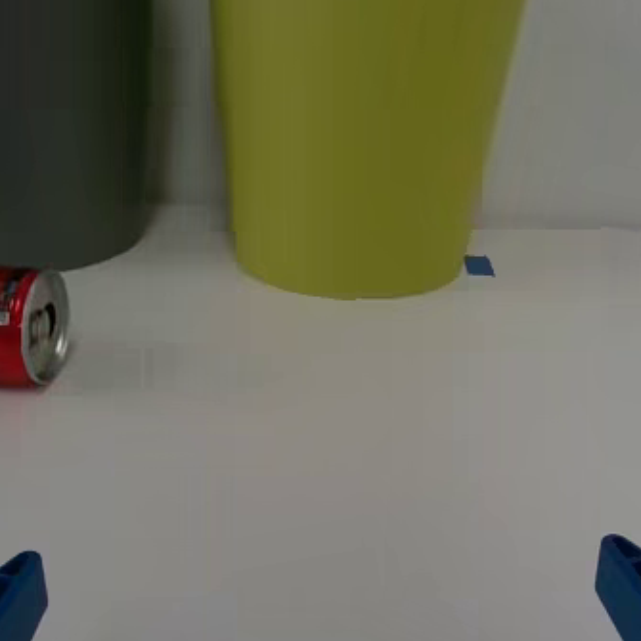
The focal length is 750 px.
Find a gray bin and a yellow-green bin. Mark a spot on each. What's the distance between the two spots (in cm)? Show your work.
Gray bin: at (8, 29), depth ≈ 39.1 cm
Yellow-green bin: at (362, 50), depth ≈ 38.1 cm
Gap in the image plane ≈ 18.6 cm
Depth gap = 39.1 - 38.1 = 1.0 cm
Distance = √(gap in the image plane² + depth gap²) = √(18.6² + 1.0²) = 18.6 cm
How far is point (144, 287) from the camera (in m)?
0.456
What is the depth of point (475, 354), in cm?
39.9
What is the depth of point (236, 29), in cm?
40.8
